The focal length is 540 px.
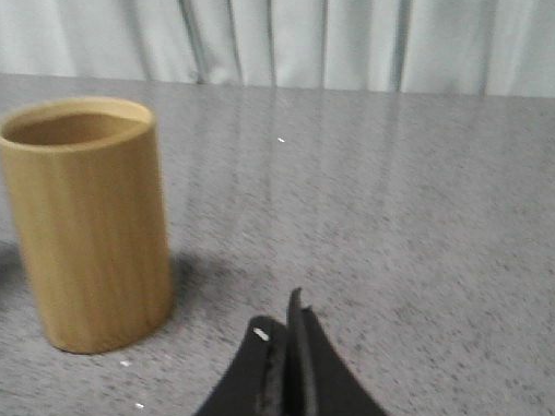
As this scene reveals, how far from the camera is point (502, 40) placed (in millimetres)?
705

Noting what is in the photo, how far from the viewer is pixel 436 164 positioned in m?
0.538

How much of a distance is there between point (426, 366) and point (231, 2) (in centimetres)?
59.2

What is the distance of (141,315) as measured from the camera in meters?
0.315

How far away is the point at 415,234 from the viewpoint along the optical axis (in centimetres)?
42.5

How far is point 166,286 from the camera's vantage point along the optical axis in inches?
13.01

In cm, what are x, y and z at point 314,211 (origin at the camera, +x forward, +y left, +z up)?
(45.9, -3.1, -0.3)

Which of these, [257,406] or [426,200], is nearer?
[257,406]

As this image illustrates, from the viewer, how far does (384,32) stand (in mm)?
729

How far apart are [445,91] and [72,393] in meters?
0.626

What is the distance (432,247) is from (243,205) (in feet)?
0.530

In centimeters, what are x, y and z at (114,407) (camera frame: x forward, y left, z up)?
(28.0, 8.5, -10.4)

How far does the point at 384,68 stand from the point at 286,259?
0.446m

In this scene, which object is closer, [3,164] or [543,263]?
[3,164]

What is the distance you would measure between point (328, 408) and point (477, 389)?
24.4 centimetres

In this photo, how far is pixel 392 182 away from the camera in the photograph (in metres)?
0.505

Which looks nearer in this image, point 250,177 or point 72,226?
point 72,226

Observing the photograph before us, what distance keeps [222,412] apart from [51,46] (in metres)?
0.857

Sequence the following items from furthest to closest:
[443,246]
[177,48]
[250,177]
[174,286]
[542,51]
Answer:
[177,48] > [542,51] > [250,177] > [443,246] > [174,286]

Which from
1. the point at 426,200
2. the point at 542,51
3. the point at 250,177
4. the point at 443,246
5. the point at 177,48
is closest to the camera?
the point at 443,246

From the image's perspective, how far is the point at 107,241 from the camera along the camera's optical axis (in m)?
0.281

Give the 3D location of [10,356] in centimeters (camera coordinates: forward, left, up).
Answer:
(31.2, 15.4, -8.6)

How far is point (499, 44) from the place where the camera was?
70.7cm
